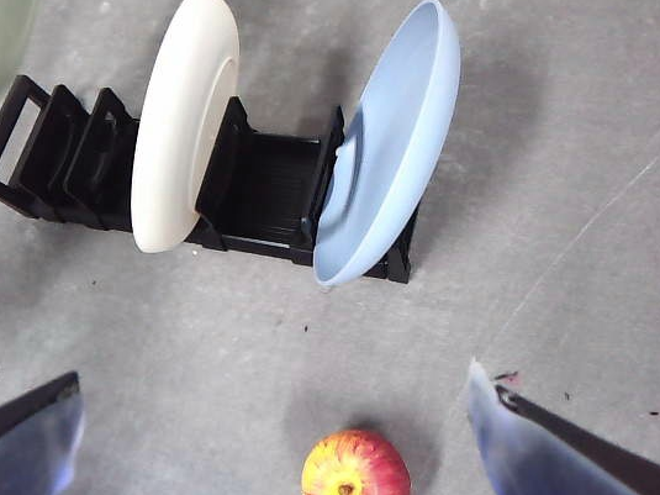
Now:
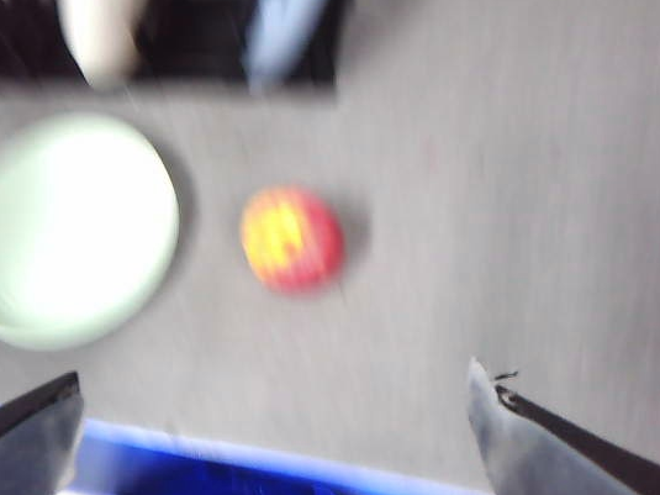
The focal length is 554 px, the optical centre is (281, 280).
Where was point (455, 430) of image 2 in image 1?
out of view
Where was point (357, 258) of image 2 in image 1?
[421, 487]
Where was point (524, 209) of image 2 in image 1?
hidden
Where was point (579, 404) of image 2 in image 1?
out of view
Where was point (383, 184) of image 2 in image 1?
[454, 402]
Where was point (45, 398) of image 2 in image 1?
on the gripper
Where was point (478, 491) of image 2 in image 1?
out of view
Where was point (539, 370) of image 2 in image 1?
out of view
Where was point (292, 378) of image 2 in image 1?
out of view
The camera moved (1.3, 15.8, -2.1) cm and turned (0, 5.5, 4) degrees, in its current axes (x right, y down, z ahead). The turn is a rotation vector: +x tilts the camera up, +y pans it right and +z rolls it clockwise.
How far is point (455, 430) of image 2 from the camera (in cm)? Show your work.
In image 1: out of view, so can't triangulate
Depth ≈ 37.3 cm
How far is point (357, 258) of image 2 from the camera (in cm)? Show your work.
In image 1: (421, 487)
Lens distortion: small
Corrected for the turn = (421, 487) rotated by (0, -5.5, -4) degrees = (379, 475)
Parallax in y = 475 − 258 = 217 px
Pixels from centre = 475 − 280 = 195 px
Depth = (focal length × move down − pixels from centre × move ahead) ÷ parallax = (554 × 15.8 − 195 × (-2.1)) ÷ 217 = (8753.2 − (-409.5)) ÷ 217 = 9162.7 ÷ 217 = 42.2 cm
